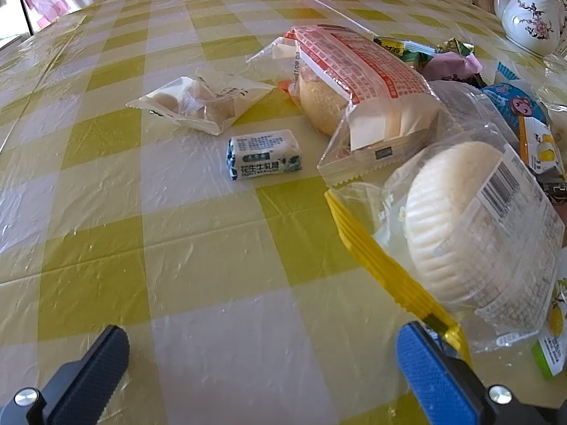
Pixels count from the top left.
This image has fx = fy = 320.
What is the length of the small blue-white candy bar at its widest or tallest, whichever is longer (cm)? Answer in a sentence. It measures roughly 3.8 cm.
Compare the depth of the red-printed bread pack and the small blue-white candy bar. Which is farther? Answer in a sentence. The small blue-white candy bar is further.
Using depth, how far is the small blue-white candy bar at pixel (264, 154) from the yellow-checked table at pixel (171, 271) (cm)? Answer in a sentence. The distance is about 7.1 cm.
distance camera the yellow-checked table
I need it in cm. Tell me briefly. 13.1 cm or so.
